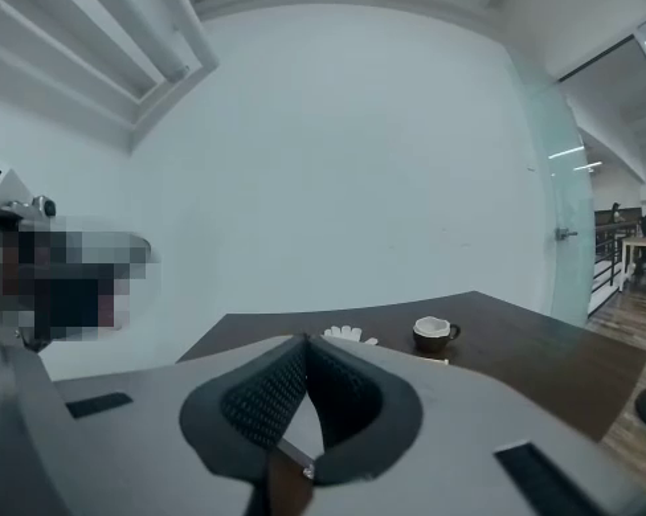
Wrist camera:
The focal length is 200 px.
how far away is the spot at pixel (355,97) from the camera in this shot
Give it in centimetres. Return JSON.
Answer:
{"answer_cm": 81.3}
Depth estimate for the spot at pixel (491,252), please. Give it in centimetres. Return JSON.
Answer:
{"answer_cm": 95.9}
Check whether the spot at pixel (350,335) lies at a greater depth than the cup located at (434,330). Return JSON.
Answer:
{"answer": true}
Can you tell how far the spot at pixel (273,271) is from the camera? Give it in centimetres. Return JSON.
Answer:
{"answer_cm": 88.0}
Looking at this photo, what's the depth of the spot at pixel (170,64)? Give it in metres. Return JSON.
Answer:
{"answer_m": 0.599}
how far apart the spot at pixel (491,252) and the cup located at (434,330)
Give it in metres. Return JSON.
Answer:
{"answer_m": 0.767}
